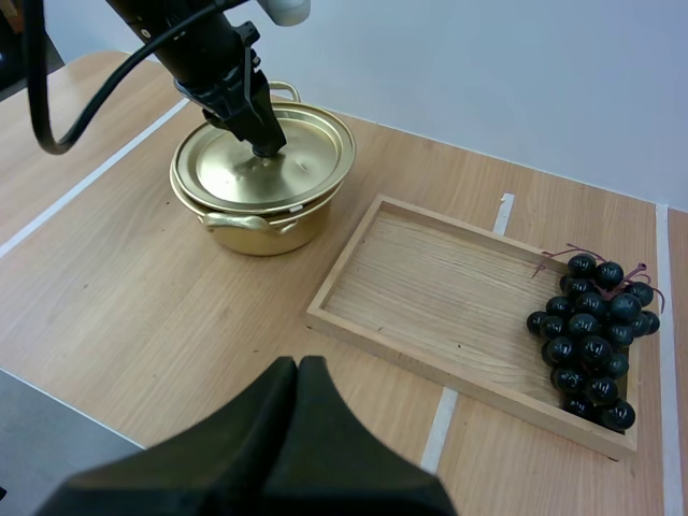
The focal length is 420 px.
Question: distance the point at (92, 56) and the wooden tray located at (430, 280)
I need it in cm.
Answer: about 63.1 centimetres

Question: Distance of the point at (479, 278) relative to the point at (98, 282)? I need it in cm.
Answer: about 36.0 centimetres

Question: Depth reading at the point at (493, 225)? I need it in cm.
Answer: about 44.8 centimetres

